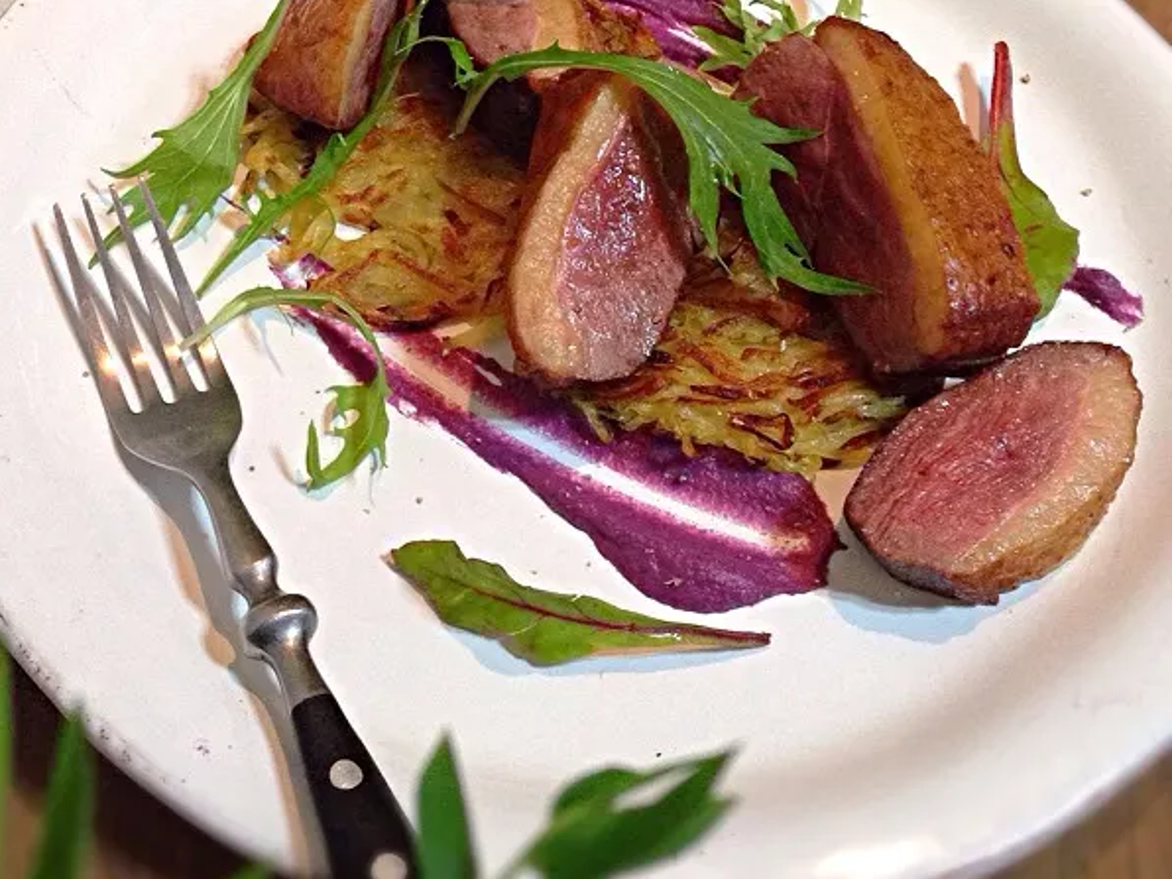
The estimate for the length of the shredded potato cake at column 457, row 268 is fourteen centimetres.
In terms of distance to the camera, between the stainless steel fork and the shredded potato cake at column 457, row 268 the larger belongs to the shredded potato cake.
